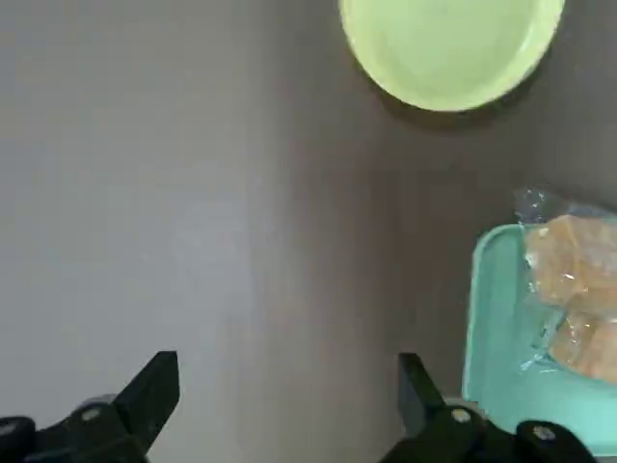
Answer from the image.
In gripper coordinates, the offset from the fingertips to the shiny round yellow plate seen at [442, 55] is twelve centimetres to the right, nineteen centimetres up and twenty centimetres forward.
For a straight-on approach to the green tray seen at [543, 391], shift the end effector twenty-six centimetres to the right and fifteen centimetres down.
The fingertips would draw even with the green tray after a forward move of twenty-four centimetres.
